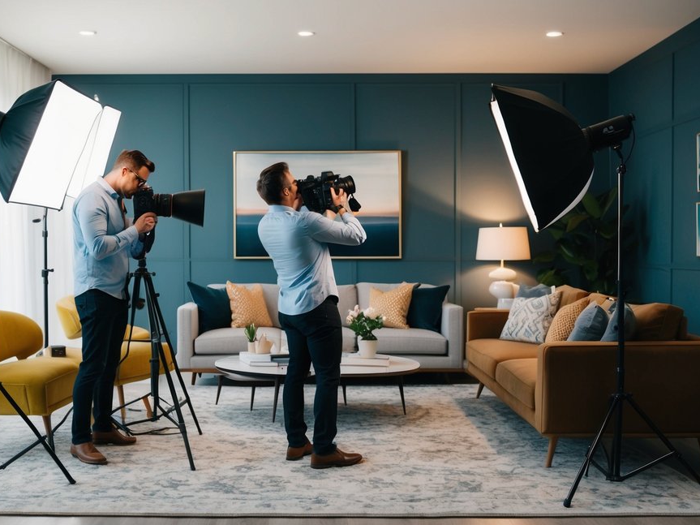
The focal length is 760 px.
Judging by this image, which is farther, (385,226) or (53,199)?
(385,226)

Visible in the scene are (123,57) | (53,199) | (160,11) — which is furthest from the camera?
(123,57)

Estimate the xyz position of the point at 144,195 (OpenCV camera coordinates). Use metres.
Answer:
(-0.93, -0.31, 3.38)

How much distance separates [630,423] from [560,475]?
0.40 m

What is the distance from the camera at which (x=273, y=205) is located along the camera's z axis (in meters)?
3.35

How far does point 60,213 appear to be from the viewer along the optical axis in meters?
6.55

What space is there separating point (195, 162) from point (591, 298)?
3614mm

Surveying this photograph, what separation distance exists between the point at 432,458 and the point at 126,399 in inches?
92.4

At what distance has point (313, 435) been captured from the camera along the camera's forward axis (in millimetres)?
3598

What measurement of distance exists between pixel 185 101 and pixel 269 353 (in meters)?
2.95

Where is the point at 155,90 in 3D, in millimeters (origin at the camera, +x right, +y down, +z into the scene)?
(-1729, -1529, 6640)

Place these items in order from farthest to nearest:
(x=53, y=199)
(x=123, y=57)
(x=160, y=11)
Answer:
1. (x=123, y=57)
2. (x=160, y=11)
3. (x=53, y=199)

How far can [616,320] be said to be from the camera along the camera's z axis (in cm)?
335

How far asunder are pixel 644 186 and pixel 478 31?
1.87m

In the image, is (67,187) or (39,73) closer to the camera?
(67,187)

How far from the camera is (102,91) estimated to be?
6618mm

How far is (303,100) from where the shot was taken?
6.75 m

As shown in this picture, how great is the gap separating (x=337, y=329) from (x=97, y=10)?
114 inches

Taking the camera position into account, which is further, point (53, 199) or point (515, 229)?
point (515, 229)

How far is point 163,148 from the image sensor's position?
664cm

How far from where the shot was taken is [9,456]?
3.48 meters

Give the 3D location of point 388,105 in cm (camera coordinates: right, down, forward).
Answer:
(34, -138, 679)

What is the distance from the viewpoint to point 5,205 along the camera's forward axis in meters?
5.65
